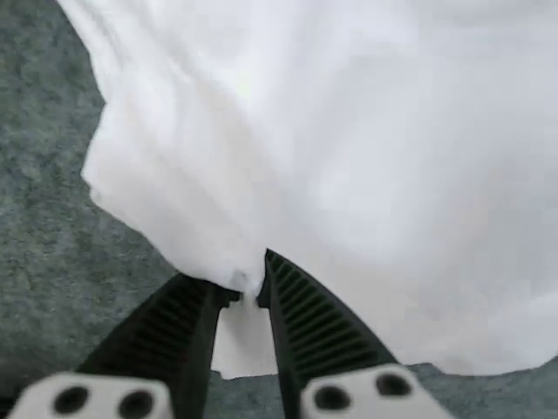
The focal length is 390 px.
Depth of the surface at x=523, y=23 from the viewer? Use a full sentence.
Measured from the camera, the surface at x=523, y=23 is 12.0 cm away.
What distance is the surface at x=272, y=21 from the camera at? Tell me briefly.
The surface at x=272, y=21 sits 12.1 cm from the camera.
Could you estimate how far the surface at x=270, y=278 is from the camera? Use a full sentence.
The picture puts the surface at x=270, y=278 at a depth of 11.4 cm.
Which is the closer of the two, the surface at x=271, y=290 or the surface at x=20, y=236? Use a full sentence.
Out of the surface at x=271, y=290 and the surface at x=20, y=236, closest to the camera is the surface at x=271, y=290.
